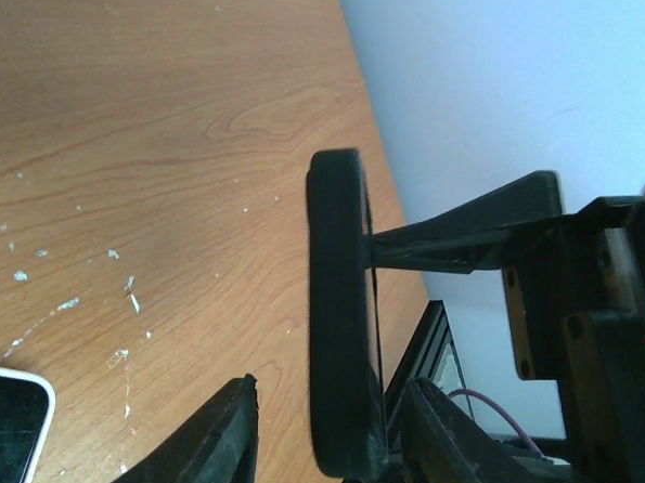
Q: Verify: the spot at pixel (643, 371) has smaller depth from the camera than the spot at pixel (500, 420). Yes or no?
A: yes
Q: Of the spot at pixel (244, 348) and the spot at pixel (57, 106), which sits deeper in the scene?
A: spot at pixel (244, 348)
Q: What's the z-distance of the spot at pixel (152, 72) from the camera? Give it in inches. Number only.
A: 10.5
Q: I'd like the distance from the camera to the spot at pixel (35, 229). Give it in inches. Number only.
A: 7.7
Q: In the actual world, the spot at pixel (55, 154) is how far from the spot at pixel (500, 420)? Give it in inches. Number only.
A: 28.7
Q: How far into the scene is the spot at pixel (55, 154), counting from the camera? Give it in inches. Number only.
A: 8.2
